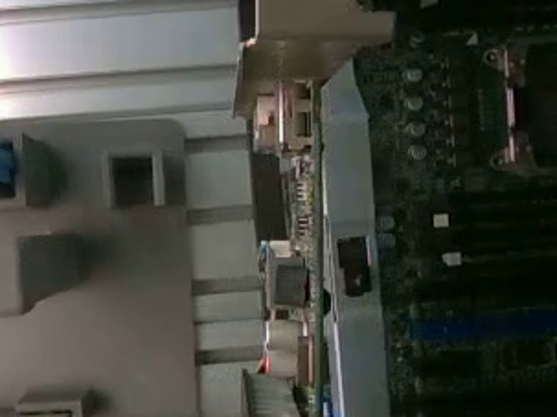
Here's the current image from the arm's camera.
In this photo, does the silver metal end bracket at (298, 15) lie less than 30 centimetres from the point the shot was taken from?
Yes.
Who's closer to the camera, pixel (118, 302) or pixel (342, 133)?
Pixel (342, 133).
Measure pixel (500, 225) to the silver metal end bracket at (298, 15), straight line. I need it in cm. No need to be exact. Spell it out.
Thirty centimetres.
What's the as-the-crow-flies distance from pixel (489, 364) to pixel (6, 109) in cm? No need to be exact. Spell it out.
Thirty centimetres.
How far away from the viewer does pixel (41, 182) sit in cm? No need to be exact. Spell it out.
Thirty-nine centimetres.
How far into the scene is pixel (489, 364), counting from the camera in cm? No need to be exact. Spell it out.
Forty centimetres.
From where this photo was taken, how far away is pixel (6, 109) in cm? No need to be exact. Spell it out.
Forty centimetres.
